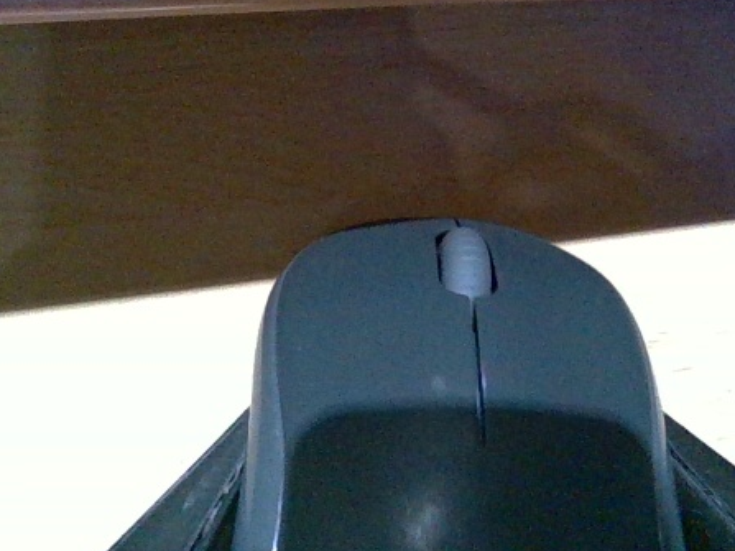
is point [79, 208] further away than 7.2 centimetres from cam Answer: Yes.
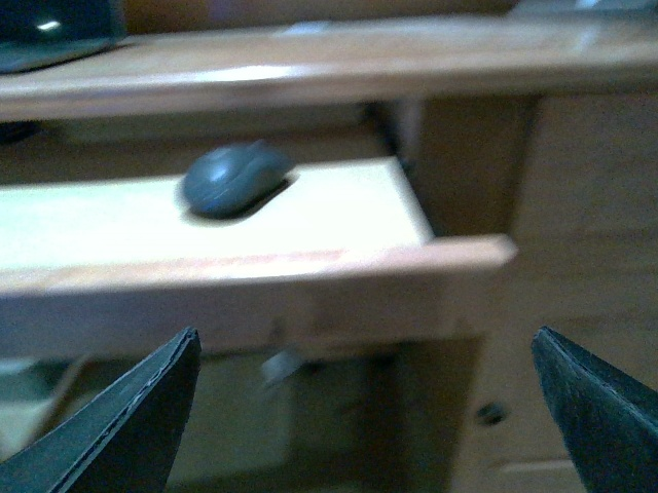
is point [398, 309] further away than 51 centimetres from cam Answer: No.
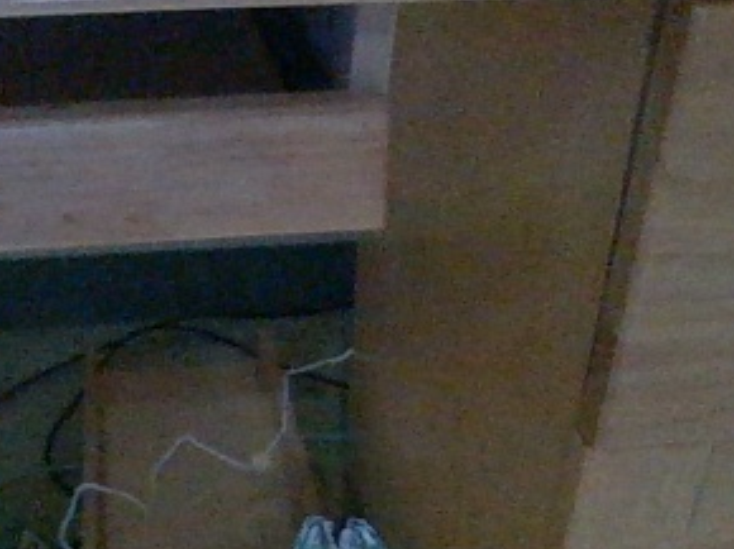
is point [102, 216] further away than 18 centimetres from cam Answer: Yes.
